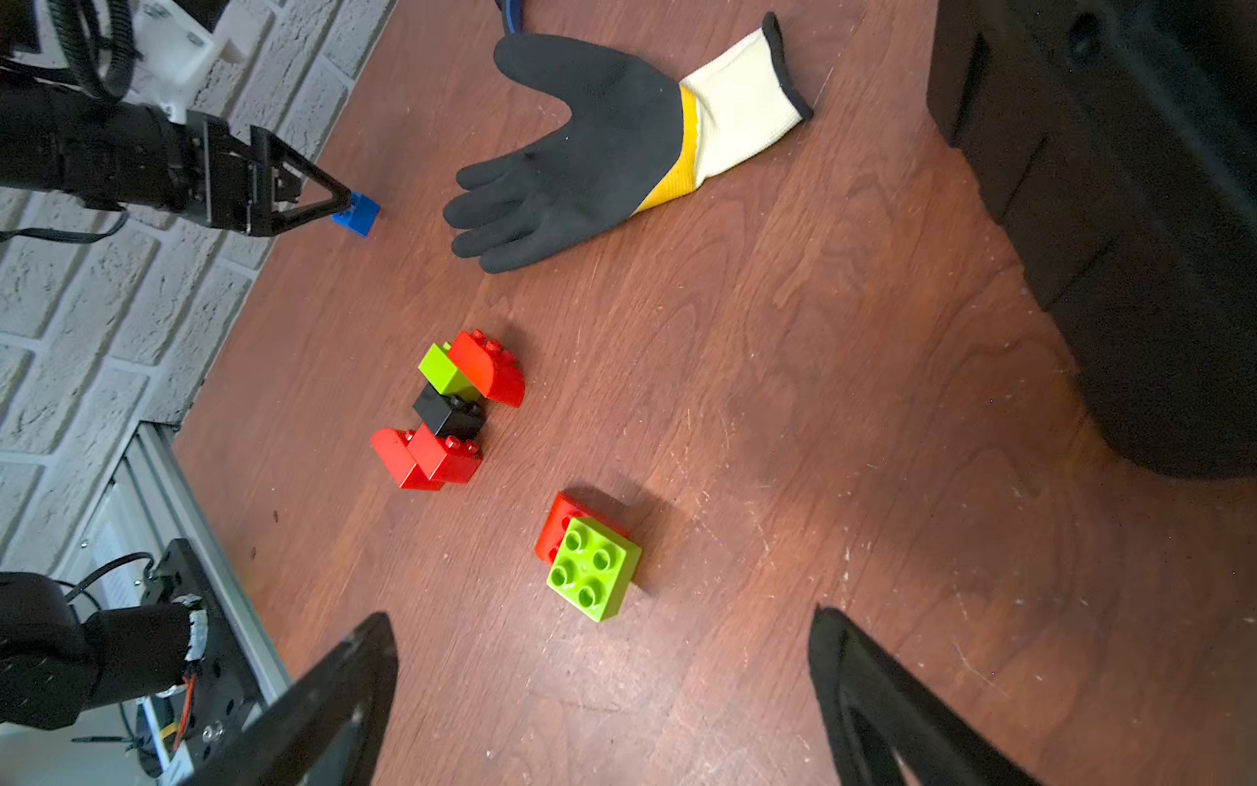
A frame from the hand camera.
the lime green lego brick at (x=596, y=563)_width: 3.5 centimetres
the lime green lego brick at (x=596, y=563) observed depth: 19.7 centimetres
